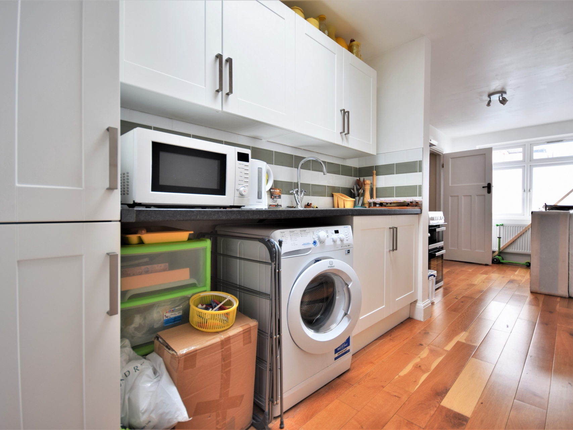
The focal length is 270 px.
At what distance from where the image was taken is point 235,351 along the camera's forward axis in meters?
1.07

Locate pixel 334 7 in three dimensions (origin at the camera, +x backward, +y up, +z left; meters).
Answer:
(-2.00, 1.52, -0.36)

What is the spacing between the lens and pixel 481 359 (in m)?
1.65

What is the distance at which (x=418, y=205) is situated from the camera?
2337 mm

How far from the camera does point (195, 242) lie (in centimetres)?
121

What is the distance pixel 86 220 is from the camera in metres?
0.75

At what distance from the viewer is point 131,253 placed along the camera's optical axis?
3.36ft

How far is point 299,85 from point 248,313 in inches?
56.0

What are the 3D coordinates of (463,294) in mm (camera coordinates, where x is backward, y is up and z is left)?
(-2946, -879, -1950)

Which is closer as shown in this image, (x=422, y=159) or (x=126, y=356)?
(x=126, y=356)

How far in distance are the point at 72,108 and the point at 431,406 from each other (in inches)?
70.4

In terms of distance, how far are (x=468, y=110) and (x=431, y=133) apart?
949 mm

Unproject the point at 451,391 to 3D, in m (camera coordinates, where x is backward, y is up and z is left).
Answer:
(-1.36, -0.90, -0.84)

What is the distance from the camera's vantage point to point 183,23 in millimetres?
1270

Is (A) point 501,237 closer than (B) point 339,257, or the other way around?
(B) point 339,257

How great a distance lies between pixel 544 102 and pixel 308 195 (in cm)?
403

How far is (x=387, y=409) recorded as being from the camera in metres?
1.25

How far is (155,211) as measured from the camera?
0.87m

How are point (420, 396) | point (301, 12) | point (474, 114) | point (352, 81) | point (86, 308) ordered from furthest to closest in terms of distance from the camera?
point (474, 114) > point (352, 81) > point (301, 12) > point (420, 396) > point (86, 308)

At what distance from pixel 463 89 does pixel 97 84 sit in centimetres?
405

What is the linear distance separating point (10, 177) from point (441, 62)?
11.3ft

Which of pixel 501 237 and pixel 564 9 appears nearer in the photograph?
pixel 564 9

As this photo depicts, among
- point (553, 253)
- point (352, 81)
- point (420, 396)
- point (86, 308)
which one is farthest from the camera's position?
point (553, 253)
